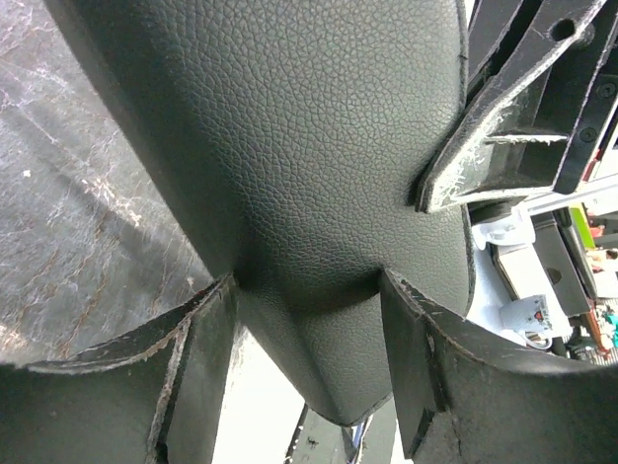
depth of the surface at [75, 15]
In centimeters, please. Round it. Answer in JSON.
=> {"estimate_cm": 9}
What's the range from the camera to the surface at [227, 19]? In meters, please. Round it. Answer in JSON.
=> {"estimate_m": 0.09}
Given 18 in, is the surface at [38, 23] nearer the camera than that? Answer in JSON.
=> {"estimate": true}
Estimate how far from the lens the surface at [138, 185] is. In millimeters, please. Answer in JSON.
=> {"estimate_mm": 221}
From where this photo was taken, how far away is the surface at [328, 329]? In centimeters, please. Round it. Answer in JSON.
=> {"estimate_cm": 15}
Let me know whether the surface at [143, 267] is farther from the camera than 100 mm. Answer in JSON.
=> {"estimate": true}
